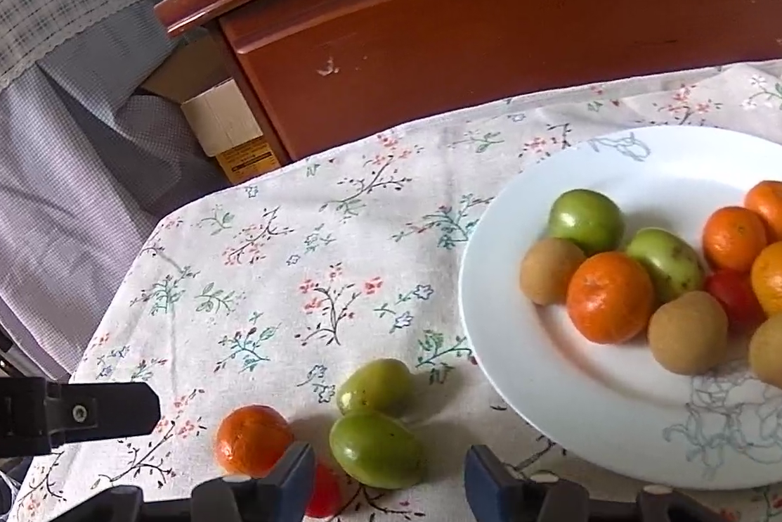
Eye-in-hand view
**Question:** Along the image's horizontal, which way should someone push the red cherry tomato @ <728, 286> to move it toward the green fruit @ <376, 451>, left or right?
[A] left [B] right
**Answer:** A

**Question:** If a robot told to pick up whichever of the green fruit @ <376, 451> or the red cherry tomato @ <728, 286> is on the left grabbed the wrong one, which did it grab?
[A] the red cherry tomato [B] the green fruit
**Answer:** A

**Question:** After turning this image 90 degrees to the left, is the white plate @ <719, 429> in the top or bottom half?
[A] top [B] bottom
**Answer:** A

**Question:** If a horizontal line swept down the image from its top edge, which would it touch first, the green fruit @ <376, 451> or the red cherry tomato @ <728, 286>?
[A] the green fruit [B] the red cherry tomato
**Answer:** B

